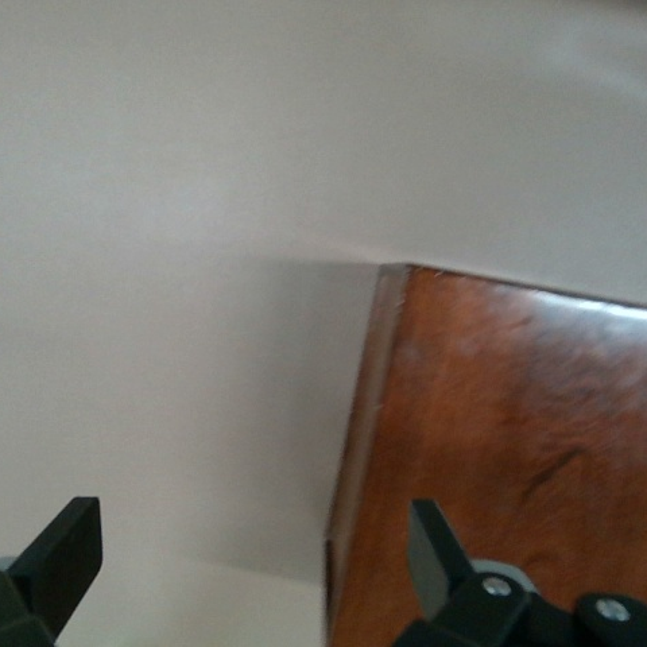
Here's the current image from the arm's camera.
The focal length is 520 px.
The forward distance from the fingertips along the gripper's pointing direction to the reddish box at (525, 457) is 0.23 m.
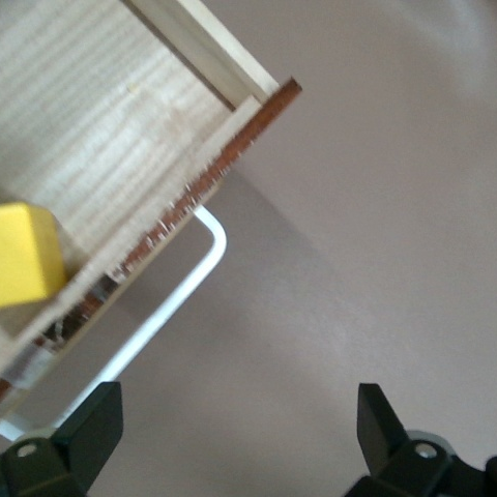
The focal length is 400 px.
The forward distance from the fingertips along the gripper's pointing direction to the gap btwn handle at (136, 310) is 0.21 m.
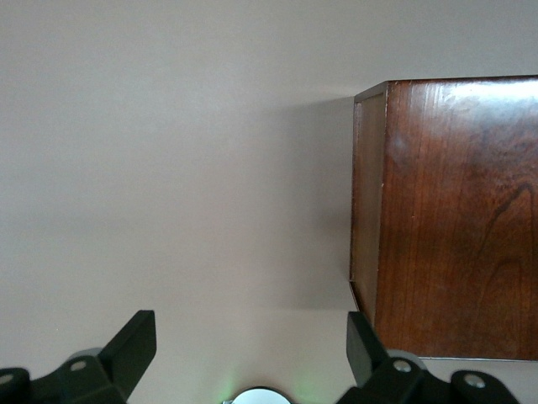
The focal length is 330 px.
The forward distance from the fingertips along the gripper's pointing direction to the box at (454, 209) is 0.21 m.
